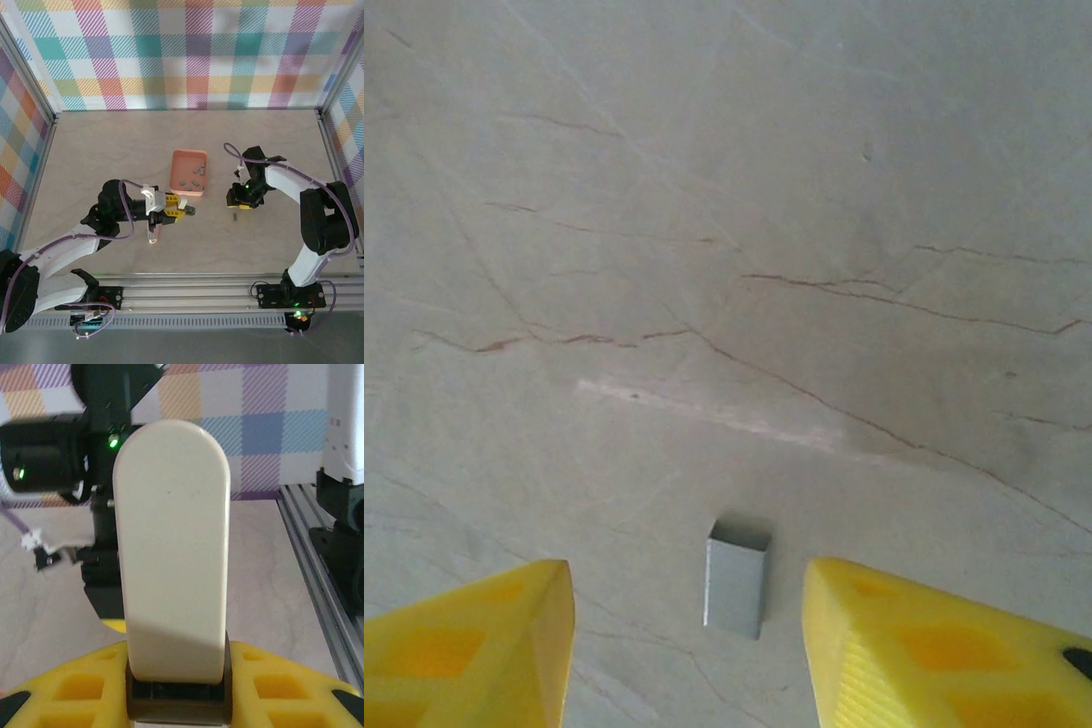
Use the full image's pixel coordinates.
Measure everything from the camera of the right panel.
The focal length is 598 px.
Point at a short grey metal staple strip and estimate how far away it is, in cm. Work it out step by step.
Pixel: (736, 581)
Edge pixels: (706, 575), (766, 582)
Size in the image = √((766 - 706)² + (582 - 575)²) = 60 px
Real size ≈ 1.4 cm
Depth = focal length · real size / size in the image = 598 · 1.4 / 60 = 14.0 cm
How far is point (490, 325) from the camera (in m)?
0.128
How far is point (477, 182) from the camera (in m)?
0.115
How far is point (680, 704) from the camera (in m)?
0.158
